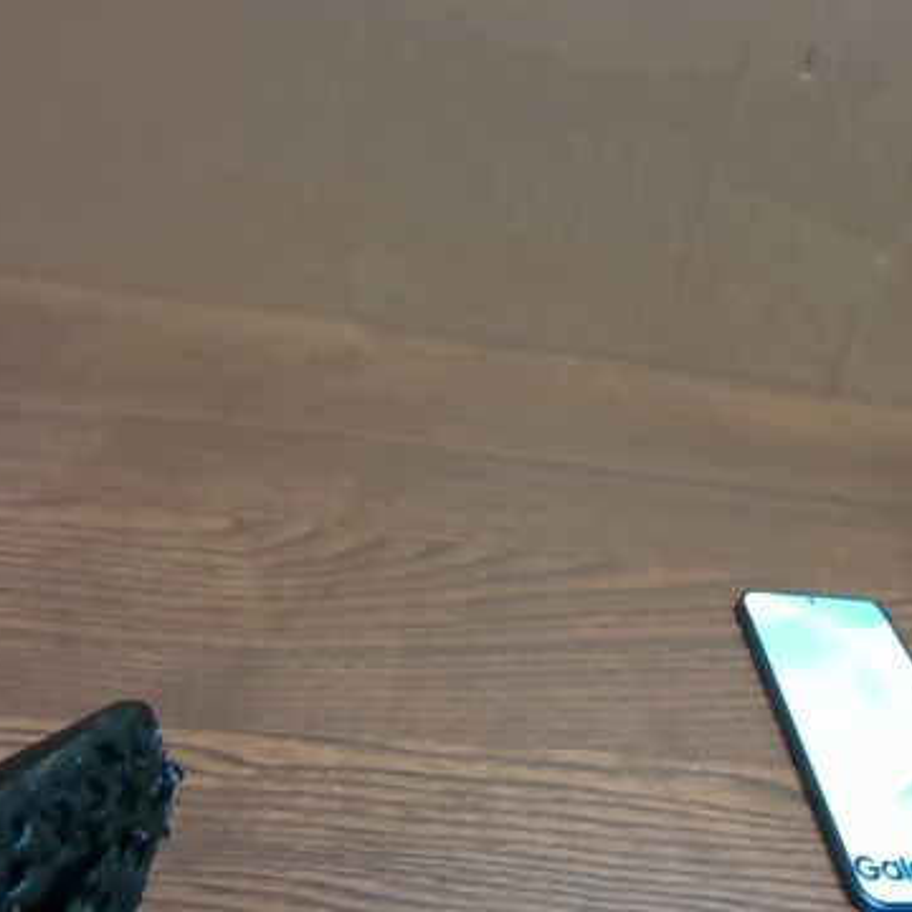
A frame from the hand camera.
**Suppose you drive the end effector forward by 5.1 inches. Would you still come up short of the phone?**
yes

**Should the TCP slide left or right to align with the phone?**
right

